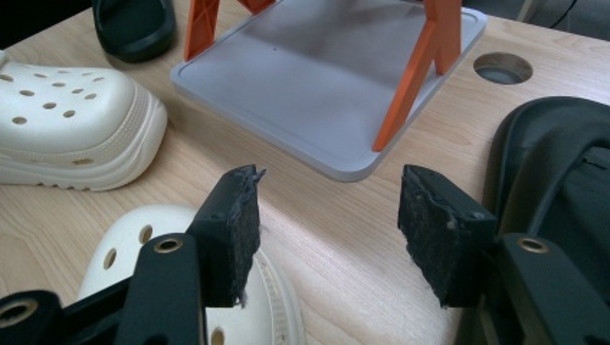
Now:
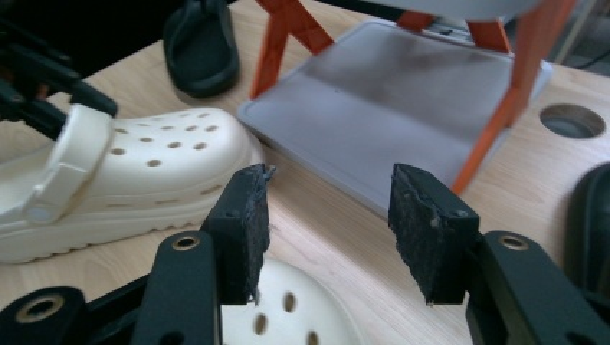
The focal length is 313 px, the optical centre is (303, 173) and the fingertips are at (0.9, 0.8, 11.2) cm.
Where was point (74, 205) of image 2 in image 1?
out of view
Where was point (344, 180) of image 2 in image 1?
[278, 135]
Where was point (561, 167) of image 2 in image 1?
[490, 111]
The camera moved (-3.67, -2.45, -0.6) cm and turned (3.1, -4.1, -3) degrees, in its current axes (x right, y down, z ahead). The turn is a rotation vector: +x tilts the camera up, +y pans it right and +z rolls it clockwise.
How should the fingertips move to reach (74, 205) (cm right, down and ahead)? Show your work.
Same point in image 1: out of view, so can't triangulate
Depth by eye ≈ 23.4 cm
Right of the camera ≈ -17.3 cm
Down from the camera ≈ 2.4 cm
From the fingertips = (right, down, depth) − fingertips = (-17.3, 2.4, 23.4) − (0.9, 0.8, 11.2) = (-18.2, 1.6, 12.2) cm
Between the fingers? no
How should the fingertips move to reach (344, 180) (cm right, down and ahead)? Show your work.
Same point in image 1: (278, 135)
Lens distortion: small
Corrected for the turn = (278, 135) rotated by (-3.1, 4.1, 3) degrees = (302, 152)
Shift in x = 302 − 344 = -42 px
Pixels from centre = 302 − 303 = -1 px
Depth = (focal length × move right − pixels from centre × move ahead) ÷ shift = (313 × (-3.67) − (-1) × (-0.6)) ÷ (-42) = (-1148.71 − 0.6) ÷ (-42) = -1149.31 ÷ (-42) = 27.4 cm
Right of the camera = (x − centre x) × depth ÷ focal length = (344 − 303) × 27.4 ÷ 313 = 3.6 cm
Down from the camera = (y − centre y) × depth ÷ focal length = (180 − 173) × 27.4 ÷ 313 = 0.6 cm
From the fingertips = (right, down, depth) − fingertips = (3.6, 0.6, 27.4) − (0.9, 0.8, 11.2) = (2.7, -0.2, 16.2) cm
Between the fingers? no
